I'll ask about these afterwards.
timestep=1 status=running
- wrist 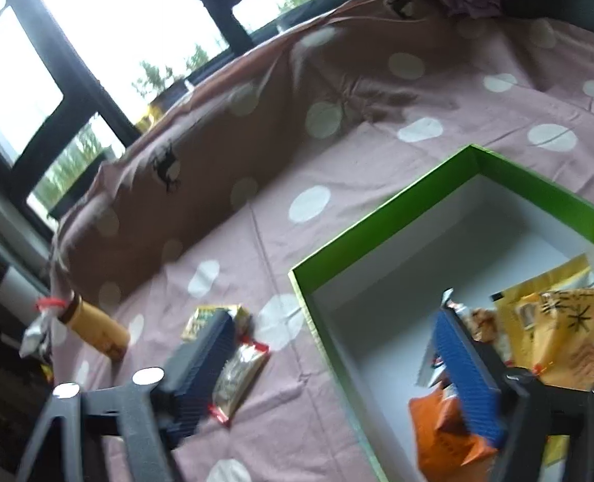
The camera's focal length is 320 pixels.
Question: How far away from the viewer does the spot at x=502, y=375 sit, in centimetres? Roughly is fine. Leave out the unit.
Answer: 6

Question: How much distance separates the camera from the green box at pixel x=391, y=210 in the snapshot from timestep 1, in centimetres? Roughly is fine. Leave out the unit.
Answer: 25

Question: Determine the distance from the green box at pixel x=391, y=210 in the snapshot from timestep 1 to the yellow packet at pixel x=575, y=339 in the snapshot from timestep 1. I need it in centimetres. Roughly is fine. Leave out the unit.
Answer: 17

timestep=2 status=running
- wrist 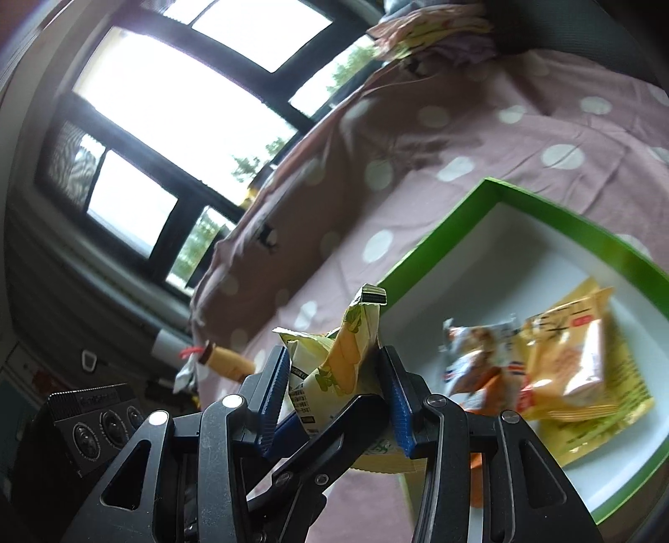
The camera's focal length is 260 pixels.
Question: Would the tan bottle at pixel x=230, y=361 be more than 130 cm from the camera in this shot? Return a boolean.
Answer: false

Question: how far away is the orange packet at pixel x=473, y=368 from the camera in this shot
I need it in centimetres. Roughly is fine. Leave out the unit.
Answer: 15

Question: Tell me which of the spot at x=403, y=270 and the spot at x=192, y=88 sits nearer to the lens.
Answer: spot at x=403, y=270

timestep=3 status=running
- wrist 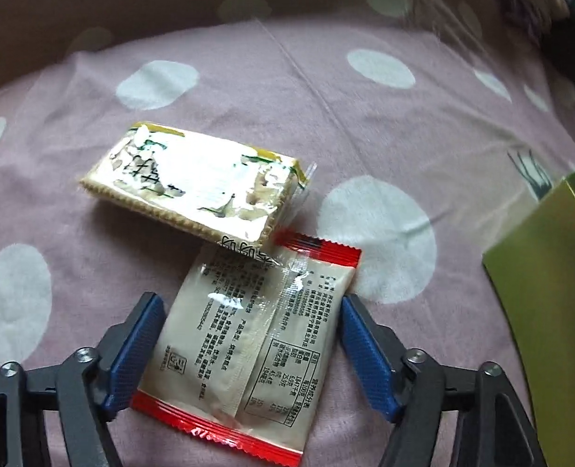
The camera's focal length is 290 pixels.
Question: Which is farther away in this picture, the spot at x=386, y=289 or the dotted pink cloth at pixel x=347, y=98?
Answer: dotted pink cloth at pixel x=347, y=98

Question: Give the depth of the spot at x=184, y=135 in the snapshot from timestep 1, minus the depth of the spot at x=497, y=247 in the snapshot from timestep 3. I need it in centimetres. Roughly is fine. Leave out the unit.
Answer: 45

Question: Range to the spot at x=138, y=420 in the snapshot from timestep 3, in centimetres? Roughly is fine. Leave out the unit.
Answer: 8

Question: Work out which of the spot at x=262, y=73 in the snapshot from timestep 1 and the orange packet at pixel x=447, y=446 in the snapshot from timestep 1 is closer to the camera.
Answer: orange packet at pixel x=447, y=446 in the snapshot from timestep 1

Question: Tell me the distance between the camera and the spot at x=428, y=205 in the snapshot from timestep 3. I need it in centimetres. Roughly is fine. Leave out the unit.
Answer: 15

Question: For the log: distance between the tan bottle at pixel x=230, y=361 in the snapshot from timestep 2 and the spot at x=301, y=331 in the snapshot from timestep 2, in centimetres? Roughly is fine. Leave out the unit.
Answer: 20

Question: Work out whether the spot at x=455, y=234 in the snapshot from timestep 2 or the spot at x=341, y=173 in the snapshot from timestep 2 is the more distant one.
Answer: spot at x=341, y=173 in the snapshot from timestep 2

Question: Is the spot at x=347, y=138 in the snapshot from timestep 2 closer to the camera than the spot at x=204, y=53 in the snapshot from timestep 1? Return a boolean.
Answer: true

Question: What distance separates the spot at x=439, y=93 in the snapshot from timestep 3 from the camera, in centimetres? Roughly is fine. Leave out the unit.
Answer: 22

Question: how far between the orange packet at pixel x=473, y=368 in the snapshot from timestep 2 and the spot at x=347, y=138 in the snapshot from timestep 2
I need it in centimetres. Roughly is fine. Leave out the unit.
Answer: 54

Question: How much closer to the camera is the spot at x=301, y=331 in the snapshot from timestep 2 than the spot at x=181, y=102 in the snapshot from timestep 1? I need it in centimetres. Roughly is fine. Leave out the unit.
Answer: 12

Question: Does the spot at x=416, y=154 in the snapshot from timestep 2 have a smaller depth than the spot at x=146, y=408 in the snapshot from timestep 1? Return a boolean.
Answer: false

